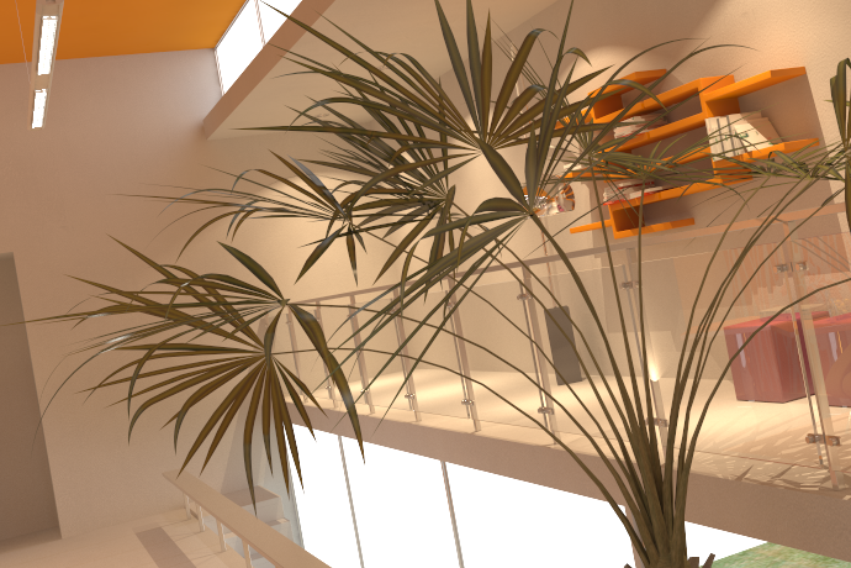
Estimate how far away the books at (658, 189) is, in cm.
647.0
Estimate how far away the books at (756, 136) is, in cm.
558.4
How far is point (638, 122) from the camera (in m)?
6.53
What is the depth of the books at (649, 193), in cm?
648.3
